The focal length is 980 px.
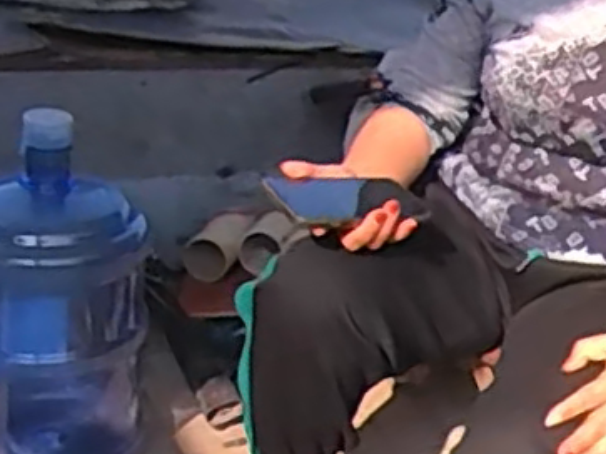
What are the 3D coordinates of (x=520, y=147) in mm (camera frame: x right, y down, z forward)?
(238, -87, 1063)

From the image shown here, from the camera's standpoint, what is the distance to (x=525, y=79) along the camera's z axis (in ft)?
3.316

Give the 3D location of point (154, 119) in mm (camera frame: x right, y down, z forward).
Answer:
(-244, -178, 1645)

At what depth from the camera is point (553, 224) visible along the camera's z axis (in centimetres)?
104.0

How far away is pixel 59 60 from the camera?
5.144 feet

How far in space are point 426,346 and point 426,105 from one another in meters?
0.293

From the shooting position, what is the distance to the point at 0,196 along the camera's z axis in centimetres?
125.9

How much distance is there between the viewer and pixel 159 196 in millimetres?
1733

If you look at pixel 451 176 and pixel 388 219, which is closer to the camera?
pixel 388 219

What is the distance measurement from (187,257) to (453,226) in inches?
23.73

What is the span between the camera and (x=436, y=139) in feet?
3.798

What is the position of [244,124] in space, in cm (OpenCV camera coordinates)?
(-9.9, -17.6, 170.0)

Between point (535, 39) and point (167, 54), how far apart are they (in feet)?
2.637

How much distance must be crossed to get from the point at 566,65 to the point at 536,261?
0.207m

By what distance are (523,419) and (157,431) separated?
0.775 meters

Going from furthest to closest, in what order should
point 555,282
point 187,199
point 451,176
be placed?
point 187,199
point 451,176
point 555,282

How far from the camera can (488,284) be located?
105.8cm

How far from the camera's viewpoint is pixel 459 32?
3.617ft

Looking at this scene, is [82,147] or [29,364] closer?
[29,364]

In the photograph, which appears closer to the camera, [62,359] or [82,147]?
[62,359]

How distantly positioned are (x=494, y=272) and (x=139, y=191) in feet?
2.681

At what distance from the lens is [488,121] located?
1126mm

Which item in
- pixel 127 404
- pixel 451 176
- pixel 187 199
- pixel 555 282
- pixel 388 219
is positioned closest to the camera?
pixel 388 219
